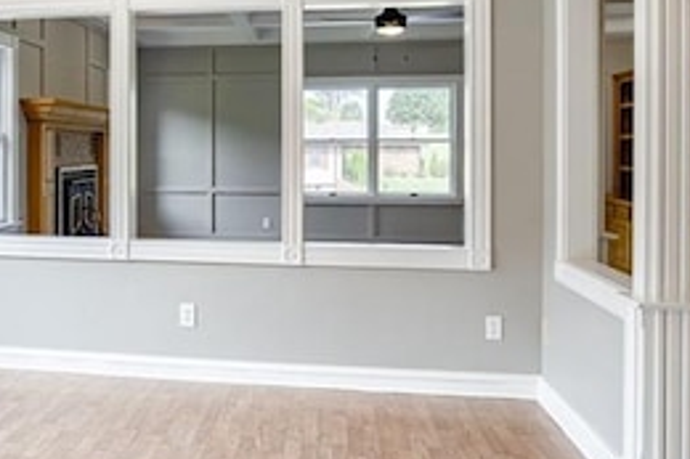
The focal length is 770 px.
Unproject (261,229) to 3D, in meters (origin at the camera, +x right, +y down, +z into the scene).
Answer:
(-1.02, -0.01, 9.06)

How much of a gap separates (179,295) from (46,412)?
1.03 metres

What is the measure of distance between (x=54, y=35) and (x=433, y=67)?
4.34 meters

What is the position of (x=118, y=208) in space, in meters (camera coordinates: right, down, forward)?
(-1.35, -0.12, 4.41)

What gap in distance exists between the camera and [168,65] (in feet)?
29.1

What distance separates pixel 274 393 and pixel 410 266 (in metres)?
1.02

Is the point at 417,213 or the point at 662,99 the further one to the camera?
the point at 417,213

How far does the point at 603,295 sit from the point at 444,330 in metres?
1.18

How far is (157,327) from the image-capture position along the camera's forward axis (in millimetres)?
4461

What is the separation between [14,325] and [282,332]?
1.62m

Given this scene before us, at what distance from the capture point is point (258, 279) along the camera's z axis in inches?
175

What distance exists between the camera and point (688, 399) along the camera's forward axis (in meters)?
3.09

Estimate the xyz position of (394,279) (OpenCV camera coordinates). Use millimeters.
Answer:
(225, 265, 4475)

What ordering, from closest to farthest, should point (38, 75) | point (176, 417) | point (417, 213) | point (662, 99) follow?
1. point (662, 99)
2. point (176, 417)
3. point (38, 75)
4. point (417, 213)

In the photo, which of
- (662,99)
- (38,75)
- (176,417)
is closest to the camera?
(662,99)

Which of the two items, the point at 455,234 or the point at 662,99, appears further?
the point at 455,234

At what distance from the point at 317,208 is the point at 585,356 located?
17.0 ft

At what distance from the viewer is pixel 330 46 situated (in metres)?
8.87

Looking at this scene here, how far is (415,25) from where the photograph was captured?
820 centimetres

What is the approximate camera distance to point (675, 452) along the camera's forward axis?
3.10 meters

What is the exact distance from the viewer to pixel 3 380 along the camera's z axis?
419 cm

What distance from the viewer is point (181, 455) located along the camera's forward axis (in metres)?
3.38

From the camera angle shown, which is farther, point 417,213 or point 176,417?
point 417,213
